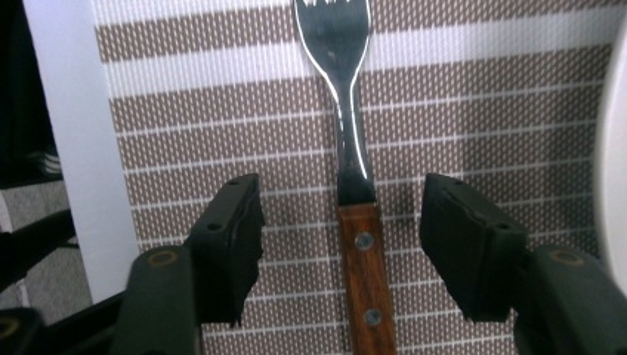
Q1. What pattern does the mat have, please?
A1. Brown and white stripes

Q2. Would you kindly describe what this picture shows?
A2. A fork with a brown, riveted handle lies on a brown and white striped mat between two black gripper fingers, with part of a white object at the right edge.

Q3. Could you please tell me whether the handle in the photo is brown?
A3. Yes, it is.

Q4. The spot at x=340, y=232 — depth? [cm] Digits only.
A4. 9.8

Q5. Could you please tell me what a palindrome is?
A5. A palindrome is a word or phrase that reads the same forwards and backwards, such as "level".

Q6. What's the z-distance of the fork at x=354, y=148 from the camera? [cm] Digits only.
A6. 10.7

